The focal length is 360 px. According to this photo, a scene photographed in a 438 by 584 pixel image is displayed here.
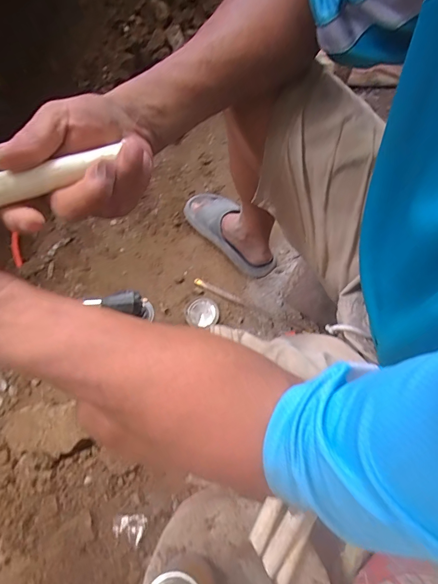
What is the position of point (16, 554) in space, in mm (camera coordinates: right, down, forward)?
(-336, 437, 605)

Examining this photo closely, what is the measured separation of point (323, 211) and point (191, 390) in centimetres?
33.2

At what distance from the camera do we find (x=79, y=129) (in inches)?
10.65

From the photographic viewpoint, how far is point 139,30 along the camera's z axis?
3.656ft

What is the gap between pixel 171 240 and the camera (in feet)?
3.085

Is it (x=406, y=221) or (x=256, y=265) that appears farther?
(x=256, y=265)

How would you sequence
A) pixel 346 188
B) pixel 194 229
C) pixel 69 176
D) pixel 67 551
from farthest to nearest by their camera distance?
pixel 194 229 > pixel 67 551 > pixel 346 188 > pixel 69 176

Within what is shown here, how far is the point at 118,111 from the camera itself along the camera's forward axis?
303mm

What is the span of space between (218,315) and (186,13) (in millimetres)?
1115

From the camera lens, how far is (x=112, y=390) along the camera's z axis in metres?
0.236

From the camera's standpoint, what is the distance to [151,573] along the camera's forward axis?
53.9 cm

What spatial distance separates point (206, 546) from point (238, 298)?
0.489 m

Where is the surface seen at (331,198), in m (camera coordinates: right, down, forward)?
(0.143, -0.118, 0.460)

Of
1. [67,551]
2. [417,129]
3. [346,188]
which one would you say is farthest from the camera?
[67,551]

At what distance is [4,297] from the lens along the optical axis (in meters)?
0.243

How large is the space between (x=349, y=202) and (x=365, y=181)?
3.0cm

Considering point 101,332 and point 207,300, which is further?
point 207,300

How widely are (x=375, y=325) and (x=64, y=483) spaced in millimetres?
637

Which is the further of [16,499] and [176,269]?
[176,269]

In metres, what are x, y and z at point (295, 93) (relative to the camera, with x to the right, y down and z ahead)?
(0.087, -0.226, 0.413)

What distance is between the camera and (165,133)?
34.3cm

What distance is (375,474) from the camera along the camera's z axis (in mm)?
168

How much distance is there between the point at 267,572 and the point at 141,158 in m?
0.571
